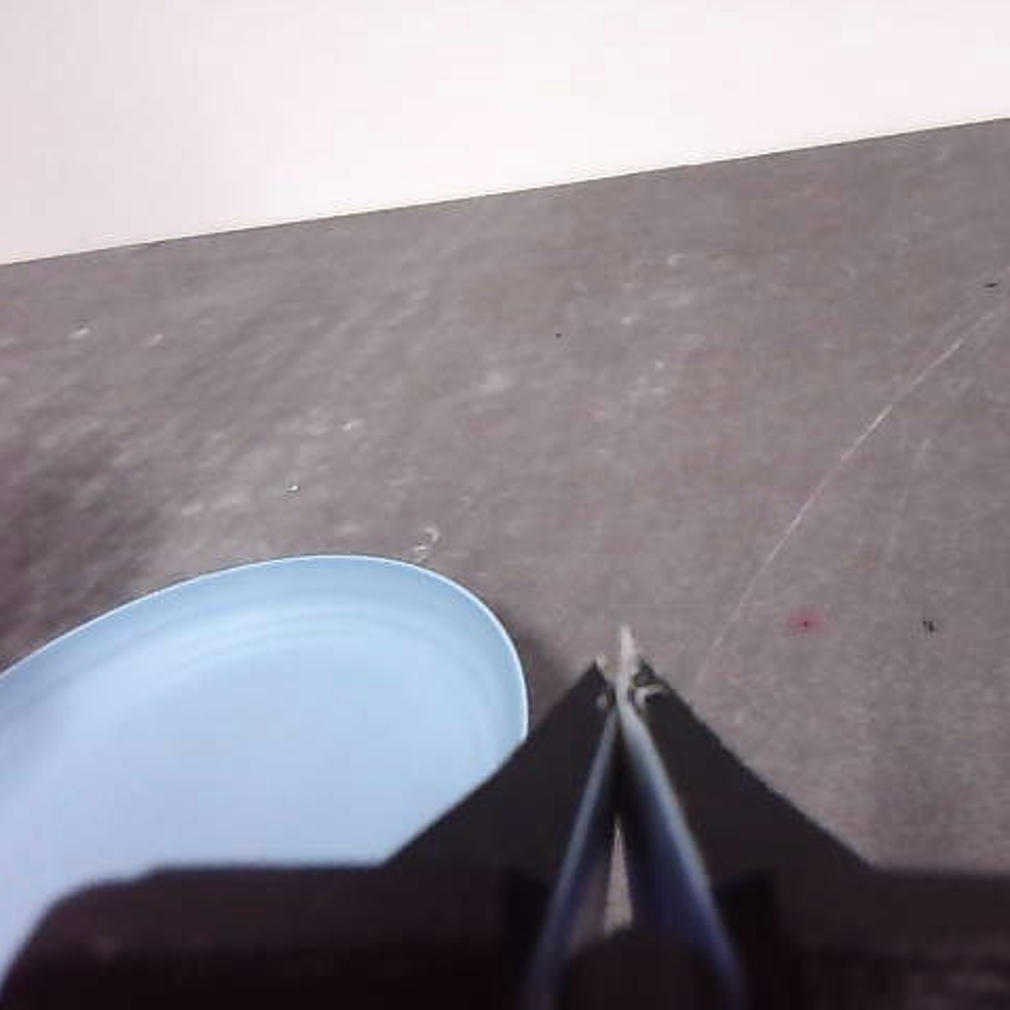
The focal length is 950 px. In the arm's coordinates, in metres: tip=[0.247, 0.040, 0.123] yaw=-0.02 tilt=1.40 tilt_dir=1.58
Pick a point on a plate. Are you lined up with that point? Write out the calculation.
Plate: at (206, 736)
Going straight down, the gripper lands: below the picture
Offset right in the picture ~ -0.149 m
Offset up in the picture ~ 0.123 m
Picture right, in the arm's axes = (cos(yaw), sin(yaw)) = (cos(-0.02), sin(-0.02)) = (1.000, -0.020)
Picture up, in the arm's axes = (-sin(yaw), cos(yaw)) = (0.020, 1.000)
Move = offset right * picture right + offset up * picture up = -0.149 * (1.000, -0.020) + 0.123 * (0.020, 1.000) = (-0.147, 0.126) m
New position = tip + move = (0.247, 0.040) + (-0.147, 0.126) = (0.100, 0.166) m
Distance to move = sqrt((-0.147)**2 + 0.126**2) = 0.194 m
Lined up (within 0.02 m)? 0.194 >= 0.02, so no
